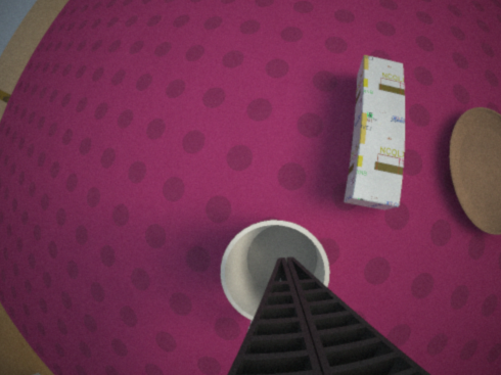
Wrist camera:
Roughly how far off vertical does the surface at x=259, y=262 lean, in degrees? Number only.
90
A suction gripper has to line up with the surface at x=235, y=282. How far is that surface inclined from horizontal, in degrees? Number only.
90
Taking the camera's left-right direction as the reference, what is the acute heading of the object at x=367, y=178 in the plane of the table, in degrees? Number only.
77
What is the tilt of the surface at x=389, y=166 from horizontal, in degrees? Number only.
0
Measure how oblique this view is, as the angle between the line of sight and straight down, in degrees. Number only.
14
